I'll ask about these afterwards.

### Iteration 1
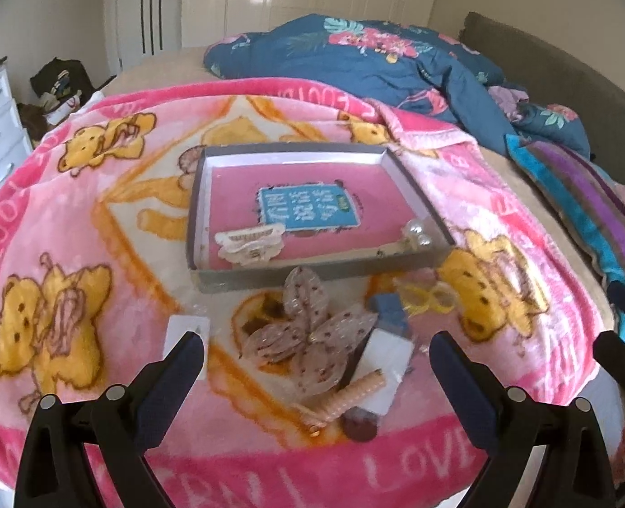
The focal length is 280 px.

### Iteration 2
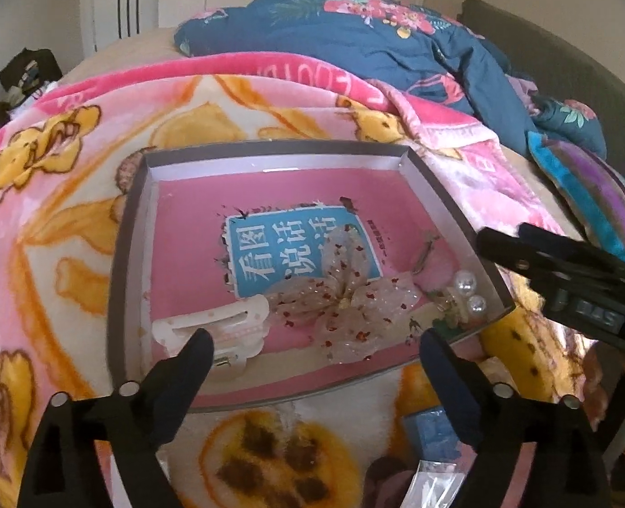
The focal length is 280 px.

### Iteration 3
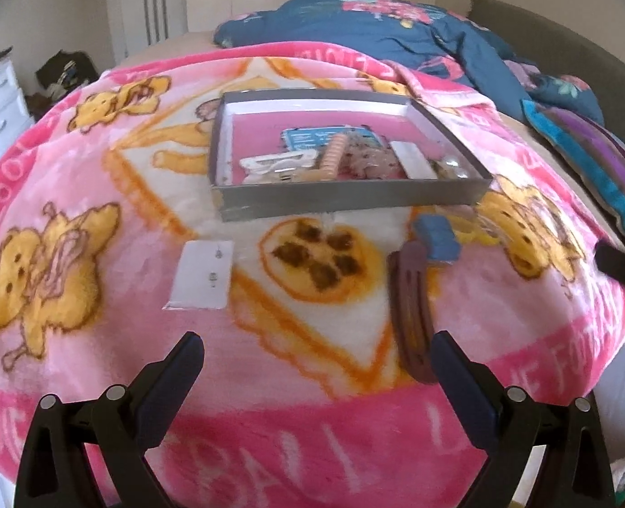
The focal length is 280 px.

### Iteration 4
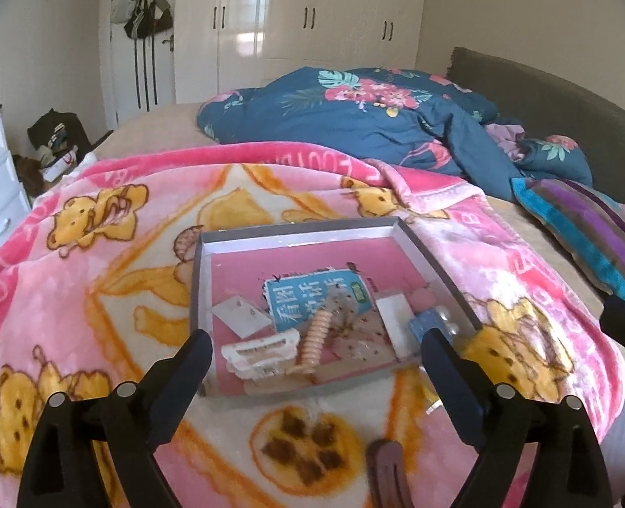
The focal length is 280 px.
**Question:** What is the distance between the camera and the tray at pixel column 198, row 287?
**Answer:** roughly 29.6 centimetres

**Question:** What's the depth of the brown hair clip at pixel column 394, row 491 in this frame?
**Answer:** roughly 16.5 centimetres

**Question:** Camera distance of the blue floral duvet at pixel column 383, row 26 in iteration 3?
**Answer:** roughly 46.6 centimetres

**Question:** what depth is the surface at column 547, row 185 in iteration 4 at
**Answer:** roughly 54.2 centimetres

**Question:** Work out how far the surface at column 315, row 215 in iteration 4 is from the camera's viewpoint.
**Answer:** roughly 46.9 centimetres

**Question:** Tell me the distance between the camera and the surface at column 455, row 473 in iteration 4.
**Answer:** roughly 17.0 centimetres

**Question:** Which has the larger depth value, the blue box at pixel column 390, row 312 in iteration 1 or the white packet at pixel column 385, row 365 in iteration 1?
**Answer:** the blue box

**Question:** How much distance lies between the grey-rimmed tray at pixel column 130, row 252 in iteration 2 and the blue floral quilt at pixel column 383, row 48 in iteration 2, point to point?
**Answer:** roughly 50.4 centimetres

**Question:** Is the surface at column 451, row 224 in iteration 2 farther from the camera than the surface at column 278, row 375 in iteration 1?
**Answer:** yes

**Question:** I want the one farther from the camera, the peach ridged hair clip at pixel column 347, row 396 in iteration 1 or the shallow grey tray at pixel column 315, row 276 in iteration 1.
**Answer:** the shallow grey tray

